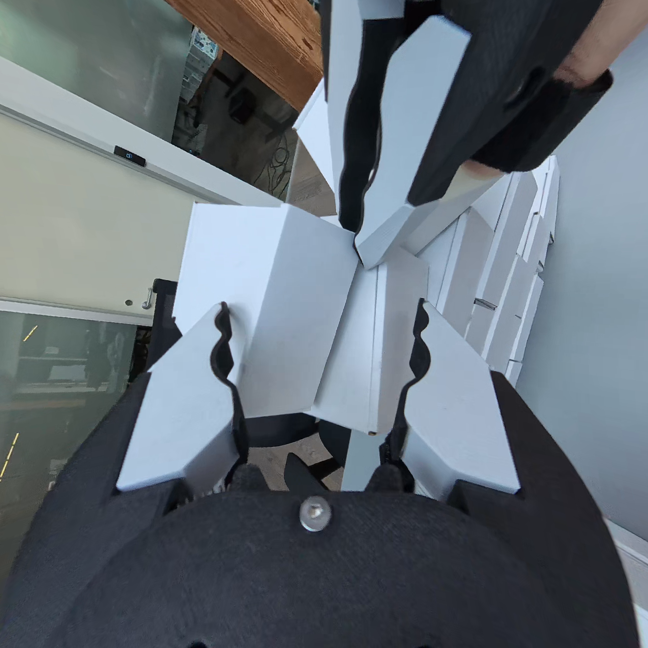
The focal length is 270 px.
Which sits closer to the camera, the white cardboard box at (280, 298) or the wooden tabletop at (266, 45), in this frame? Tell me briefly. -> Looks like the white cardboard box.
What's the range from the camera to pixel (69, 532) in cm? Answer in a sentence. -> It's about 5.1 centimeters away.
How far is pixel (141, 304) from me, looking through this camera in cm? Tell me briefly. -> Estimated at 183.2 centimeters.
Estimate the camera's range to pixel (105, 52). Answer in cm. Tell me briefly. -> Approximately 151.8 centimeters.
